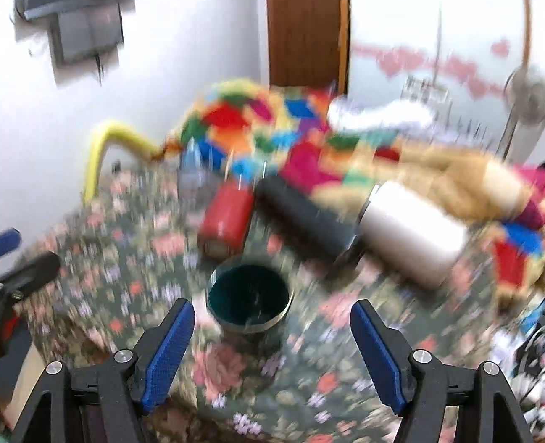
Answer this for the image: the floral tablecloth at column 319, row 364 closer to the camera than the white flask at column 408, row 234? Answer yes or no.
Yes

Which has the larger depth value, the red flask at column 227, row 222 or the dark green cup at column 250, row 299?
red flask

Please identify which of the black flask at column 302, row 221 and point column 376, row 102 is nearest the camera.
black flask at column 302, row 221

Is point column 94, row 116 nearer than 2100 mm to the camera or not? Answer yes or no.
Yes

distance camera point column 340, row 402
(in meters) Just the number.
0.203

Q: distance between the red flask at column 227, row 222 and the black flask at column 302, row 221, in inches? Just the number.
3.7

